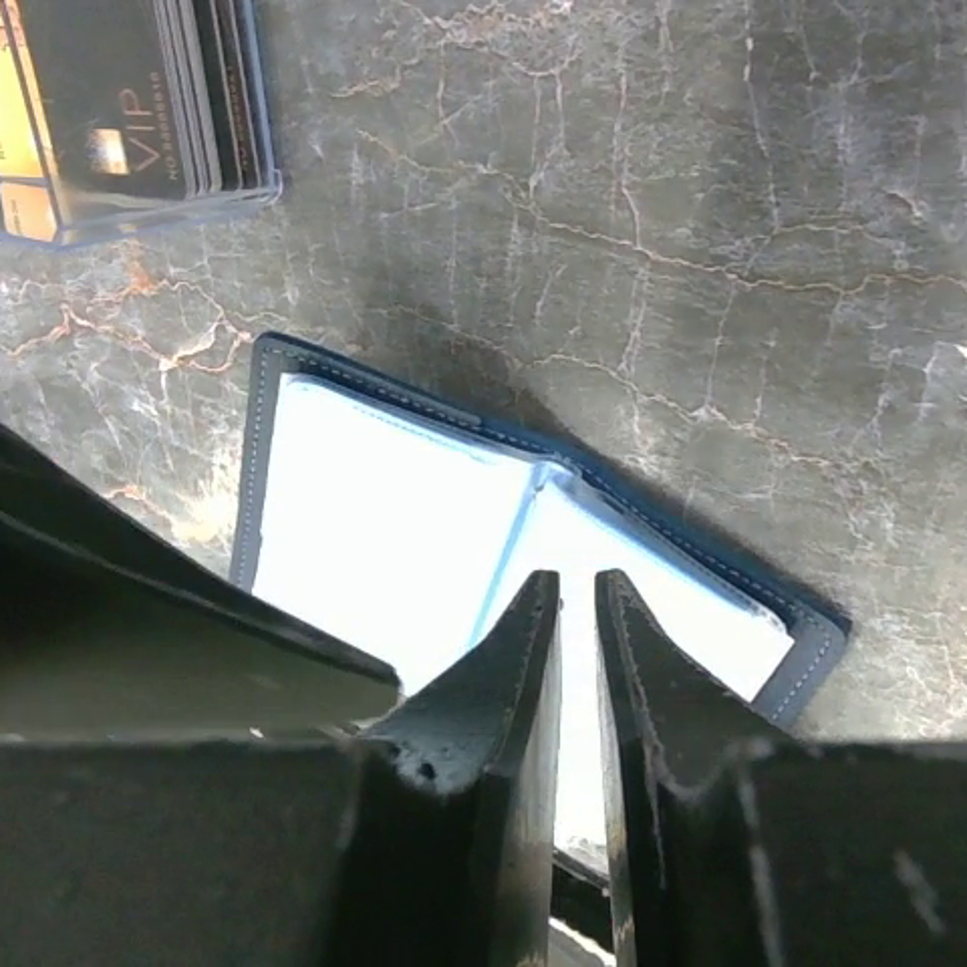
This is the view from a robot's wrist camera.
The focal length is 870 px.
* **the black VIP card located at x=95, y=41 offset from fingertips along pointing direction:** 0.154 m
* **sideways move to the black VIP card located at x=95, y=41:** left: 0.129 m
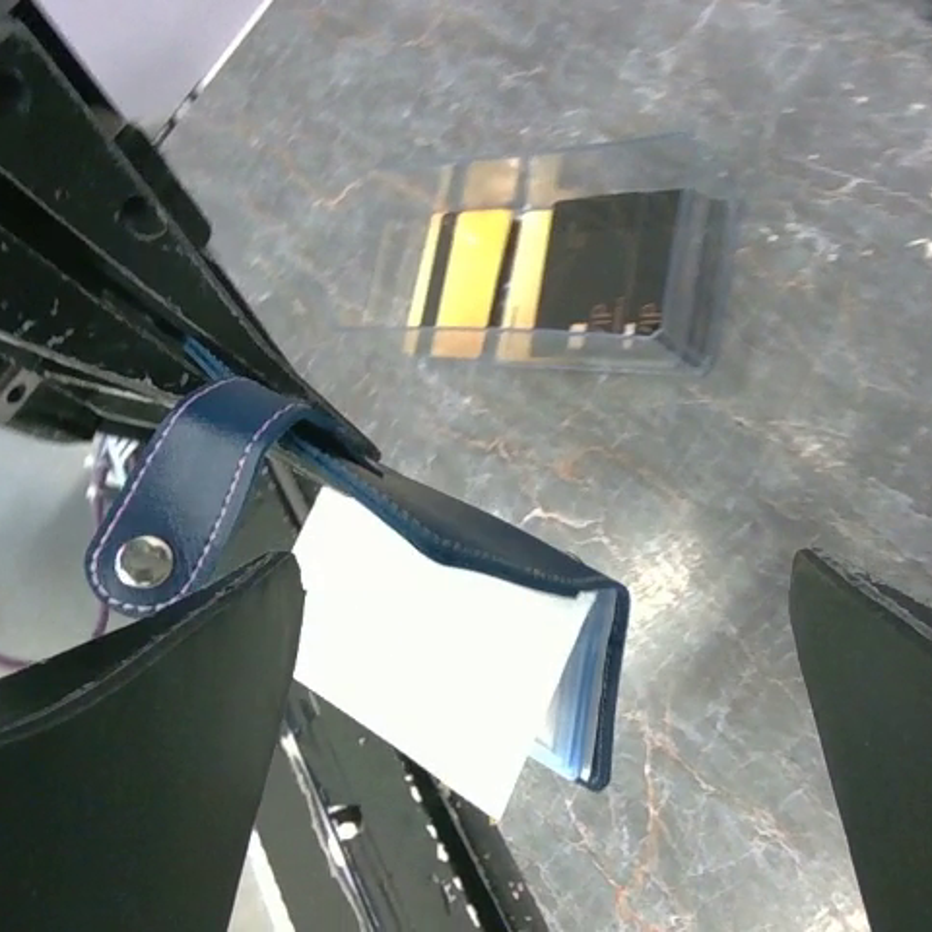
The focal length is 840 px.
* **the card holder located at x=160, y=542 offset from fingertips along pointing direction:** 0.007 m
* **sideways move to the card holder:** left: 0.072 m
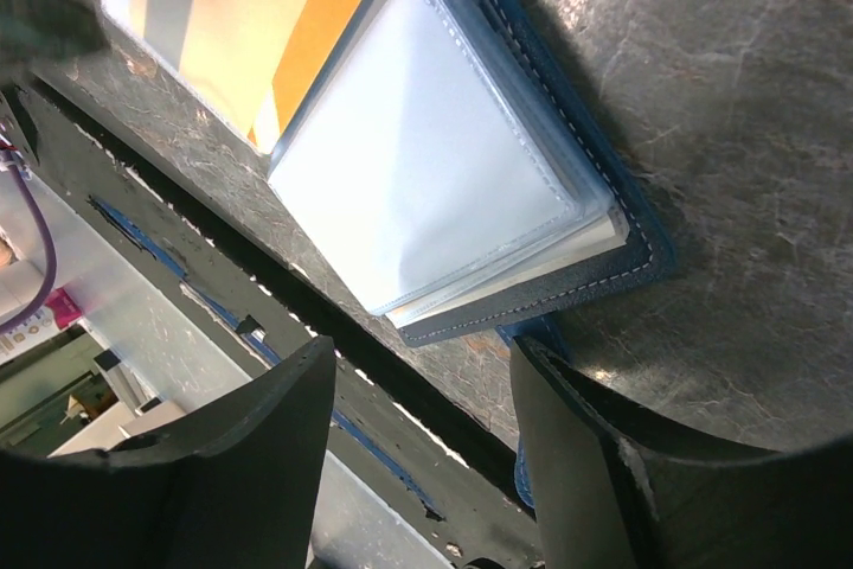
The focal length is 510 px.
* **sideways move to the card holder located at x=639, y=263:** right: 0.044 m
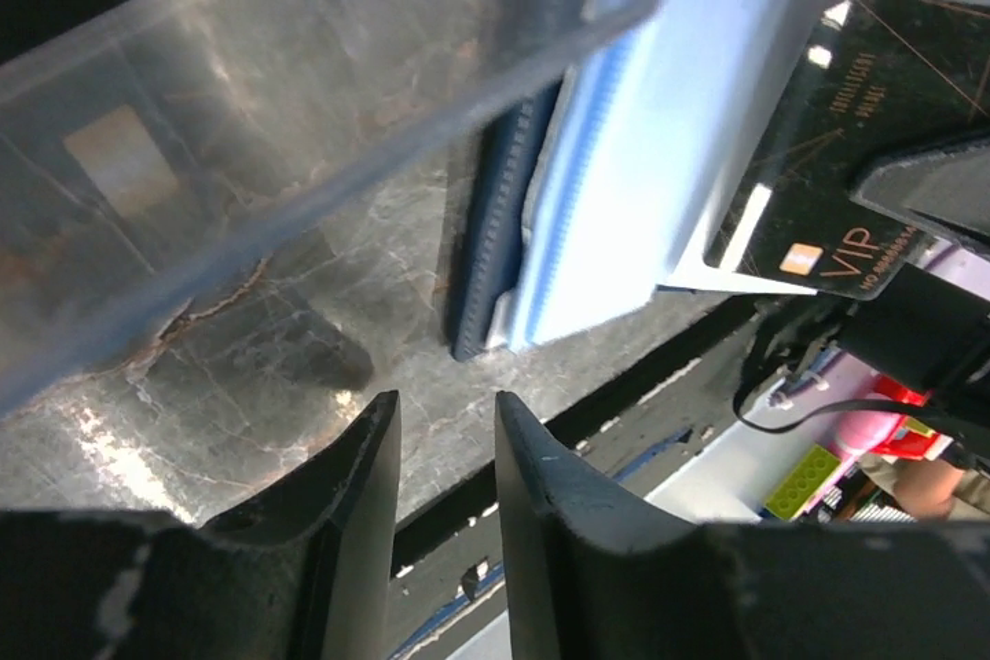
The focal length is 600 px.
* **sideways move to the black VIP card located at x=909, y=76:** right: 0.111 m
